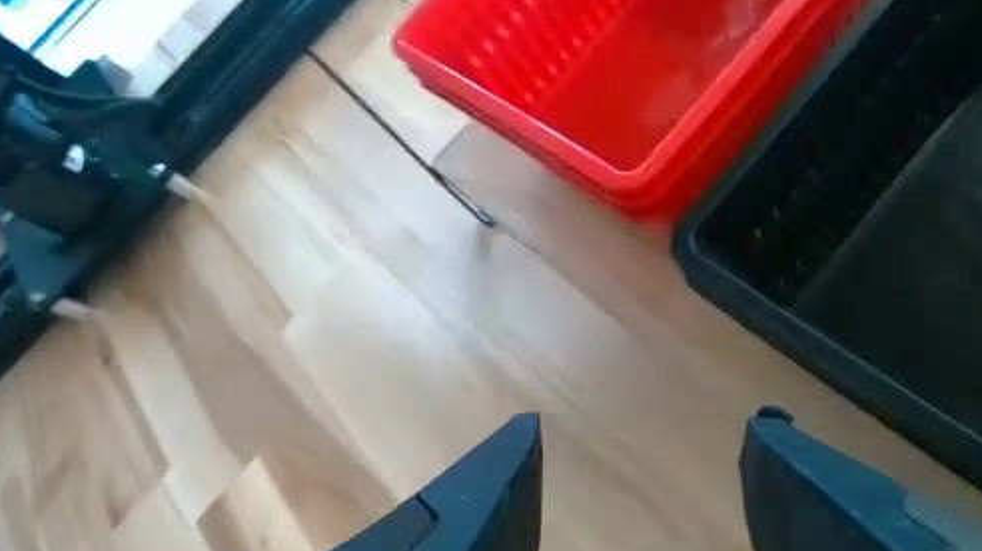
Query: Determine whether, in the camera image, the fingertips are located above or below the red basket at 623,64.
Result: The fingertips appear below the red basket at 623,64 in the camera image.
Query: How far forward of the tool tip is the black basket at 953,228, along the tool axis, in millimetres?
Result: Estimated 132 millimetres.
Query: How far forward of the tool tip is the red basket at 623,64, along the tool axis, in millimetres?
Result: Estimated 215 millimetres.
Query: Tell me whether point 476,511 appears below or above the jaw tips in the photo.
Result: Point 476,511 appears below the jaw tips in the photo.
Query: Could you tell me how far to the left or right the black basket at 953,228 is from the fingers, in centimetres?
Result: Just about 12.0 centimetres to the right.
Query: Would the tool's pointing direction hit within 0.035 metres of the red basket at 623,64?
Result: Nope.
